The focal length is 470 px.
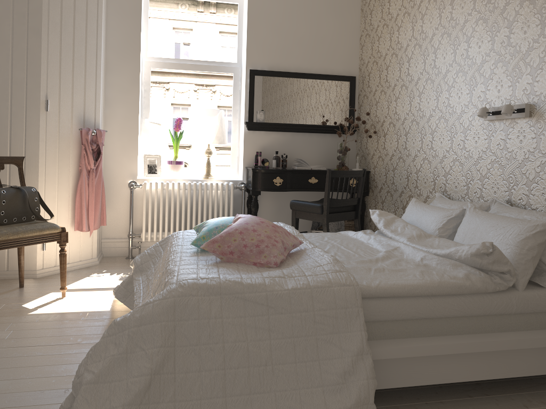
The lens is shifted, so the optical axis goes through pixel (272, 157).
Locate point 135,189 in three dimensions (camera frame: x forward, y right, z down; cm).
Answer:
(421, -123, 29)

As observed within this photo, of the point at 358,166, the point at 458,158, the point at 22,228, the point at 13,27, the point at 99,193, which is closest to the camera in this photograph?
the point at 22,228

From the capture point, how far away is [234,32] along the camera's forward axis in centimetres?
465

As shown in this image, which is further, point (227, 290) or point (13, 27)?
point (13, 27)

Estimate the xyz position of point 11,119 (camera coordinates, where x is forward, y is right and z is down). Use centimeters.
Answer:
(338, -188, -27)

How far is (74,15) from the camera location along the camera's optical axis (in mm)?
3635

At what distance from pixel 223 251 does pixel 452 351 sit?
3.20ft

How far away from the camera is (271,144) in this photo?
4.46 meters

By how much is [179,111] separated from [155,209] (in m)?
1.00

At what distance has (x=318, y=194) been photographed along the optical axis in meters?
4.57

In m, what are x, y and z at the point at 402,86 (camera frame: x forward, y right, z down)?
(3.75, 1.04, -0.56)

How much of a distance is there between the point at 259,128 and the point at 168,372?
121 inches

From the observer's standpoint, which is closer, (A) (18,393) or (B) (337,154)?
(A) (18,393)

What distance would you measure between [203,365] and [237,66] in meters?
3.48

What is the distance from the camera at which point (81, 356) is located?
2188mm

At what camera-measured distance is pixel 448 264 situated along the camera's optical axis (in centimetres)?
205

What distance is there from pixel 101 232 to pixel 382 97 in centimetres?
272

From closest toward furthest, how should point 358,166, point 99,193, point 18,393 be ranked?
point 18,393 → point 99,193 → point 358,166

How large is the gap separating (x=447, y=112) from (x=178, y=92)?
98.8 inches

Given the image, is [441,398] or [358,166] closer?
[441,398]

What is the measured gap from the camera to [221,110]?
436 cm

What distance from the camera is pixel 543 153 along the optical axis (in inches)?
91.7

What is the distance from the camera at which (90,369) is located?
1.47m
